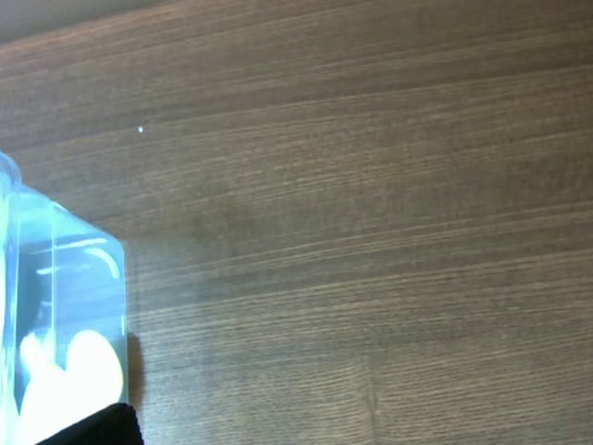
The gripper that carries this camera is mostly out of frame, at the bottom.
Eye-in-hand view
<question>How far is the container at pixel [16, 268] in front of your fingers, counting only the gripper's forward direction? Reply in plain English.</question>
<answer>Ignoring sideways offset, the container at pixel [16, 268] is ahead of the fingertips along the approach axis by 162 millimeters.</answer>
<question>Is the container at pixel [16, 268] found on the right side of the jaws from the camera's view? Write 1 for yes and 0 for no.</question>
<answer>0</answer>
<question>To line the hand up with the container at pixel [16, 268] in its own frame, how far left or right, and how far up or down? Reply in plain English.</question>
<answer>To line the gripper up with the container at pixel [16, 268] in its own frame, it should move 198 millimeters left and 42 millimeters down.</answer>
